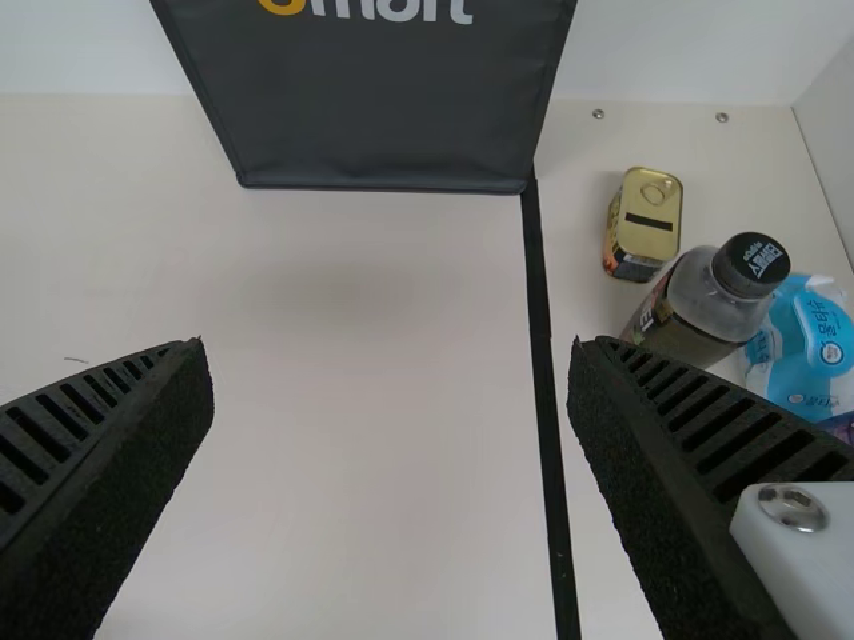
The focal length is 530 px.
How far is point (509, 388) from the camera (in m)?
0.456
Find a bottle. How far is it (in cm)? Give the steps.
Pixel: (703, 310)
Edges: (671, 270), (755, 331)
Apparent span = sqrt((755 - 671)^2 + (331 - 270)^2) = 104 px
Actual span ≈ 6.7 cm
Distance = focal length * actual span / apparent span = 530 * 6.7 / 104 = 34.1 cm
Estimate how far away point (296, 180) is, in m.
0.534
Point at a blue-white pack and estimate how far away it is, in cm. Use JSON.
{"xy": [798, 359], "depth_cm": 41.3}
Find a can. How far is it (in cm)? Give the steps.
Pixel: (645, 212)
Edges: (637, 282), (650, 169)
Apparent span = sqrt((650 - 637)^2 + (282 - 169)^2) = 114 px
Actual span ≈ 11.0 cm
Distance = focal length * actual span / apparent span = 530 * 11.0 / 114 = 51.1 cm
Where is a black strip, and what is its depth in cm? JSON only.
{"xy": [565, 594], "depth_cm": 38.9}
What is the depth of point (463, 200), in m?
0.541
